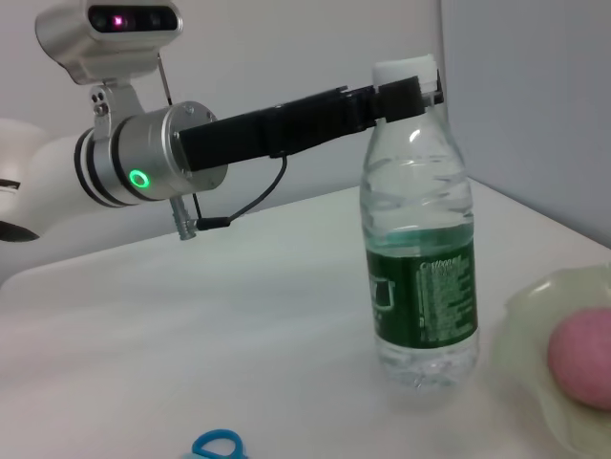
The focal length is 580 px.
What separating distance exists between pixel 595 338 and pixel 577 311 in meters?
0.030

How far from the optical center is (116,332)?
21.32 inches

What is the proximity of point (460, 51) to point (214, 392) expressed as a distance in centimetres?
50.6

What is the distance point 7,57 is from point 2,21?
3.7 centimetres

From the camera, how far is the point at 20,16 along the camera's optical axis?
1.994 ft

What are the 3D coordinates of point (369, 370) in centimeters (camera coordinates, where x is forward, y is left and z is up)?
(44.1, -4.4, -10.6)

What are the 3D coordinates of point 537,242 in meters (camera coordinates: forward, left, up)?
(0.585, -0.226, -0.011)

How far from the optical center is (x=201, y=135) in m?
0.311

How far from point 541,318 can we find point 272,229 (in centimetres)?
37.2

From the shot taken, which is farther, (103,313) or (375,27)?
(375,27)

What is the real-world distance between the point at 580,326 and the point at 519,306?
4.6cm

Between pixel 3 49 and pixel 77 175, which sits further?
pixel 3 49

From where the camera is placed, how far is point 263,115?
297 mm

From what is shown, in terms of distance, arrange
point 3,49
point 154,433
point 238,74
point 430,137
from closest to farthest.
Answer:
point 430,137, point 154,433, point 3,49, point 238,74

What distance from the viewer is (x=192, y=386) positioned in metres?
0.454

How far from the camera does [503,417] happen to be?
1.249 ft

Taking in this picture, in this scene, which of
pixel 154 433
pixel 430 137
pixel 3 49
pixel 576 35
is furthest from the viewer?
pixel 3 49

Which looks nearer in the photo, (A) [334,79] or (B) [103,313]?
(B) [103,313]

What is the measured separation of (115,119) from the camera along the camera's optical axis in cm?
34.2

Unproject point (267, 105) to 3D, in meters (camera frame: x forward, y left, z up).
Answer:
(0.729, 0.056, 0.158)

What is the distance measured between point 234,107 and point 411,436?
18.69 inches

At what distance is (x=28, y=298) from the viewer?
63.0 cm

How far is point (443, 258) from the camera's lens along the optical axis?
0.306m
